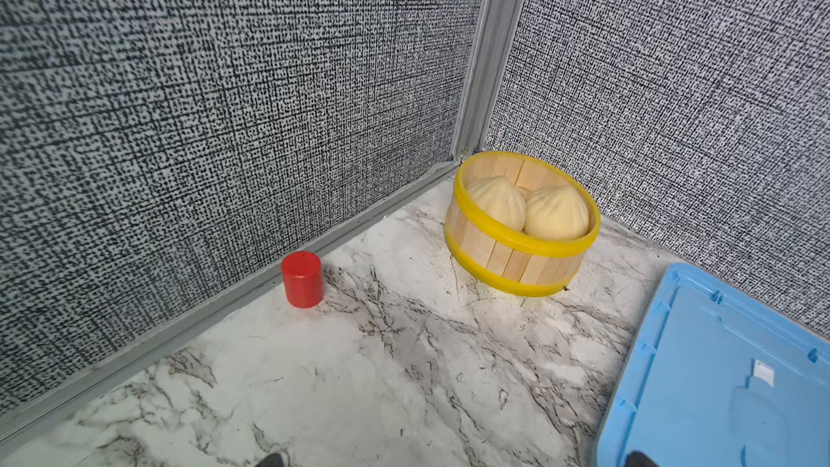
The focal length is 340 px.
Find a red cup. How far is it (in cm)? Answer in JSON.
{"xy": [301, 279], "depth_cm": 26.6}
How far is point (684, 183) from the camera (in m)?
0.47
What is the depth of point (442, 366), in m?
0.28
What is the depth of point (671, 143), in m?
0.46
